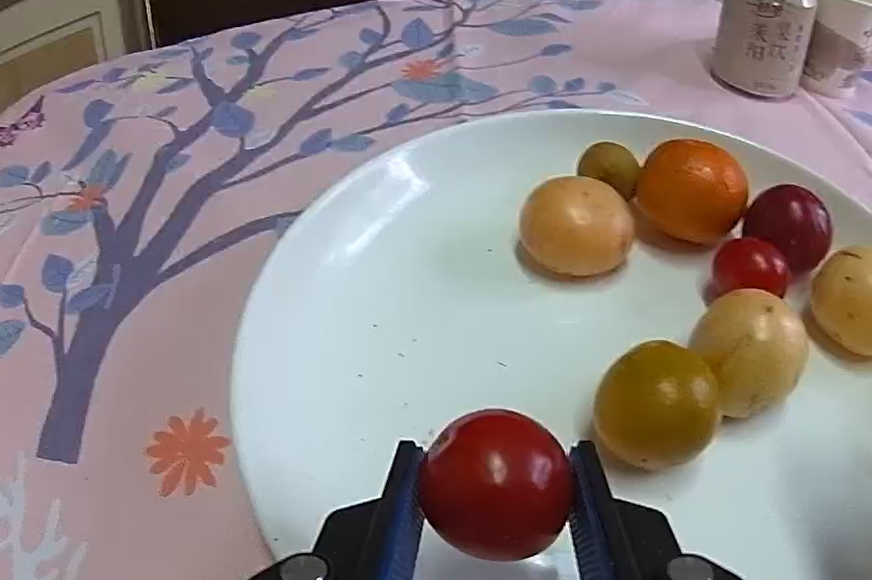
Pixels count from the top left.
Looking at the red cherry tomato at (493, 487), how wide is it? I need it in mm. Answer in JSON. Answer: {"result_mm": 29}
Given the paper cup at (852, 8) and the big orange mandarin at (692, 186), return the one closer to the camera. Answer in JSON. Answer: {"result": "big orange mandarin"}
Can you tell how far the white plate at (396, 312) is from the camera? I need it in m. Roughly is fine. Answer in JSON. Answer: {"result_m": 0.21}
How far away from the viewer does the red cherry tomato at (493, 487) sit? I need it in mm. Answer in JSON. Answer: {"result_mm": 104}
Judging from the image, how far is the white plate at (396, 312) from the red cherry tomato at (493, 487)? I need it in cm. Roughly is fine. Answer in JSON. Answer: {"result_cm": 12}
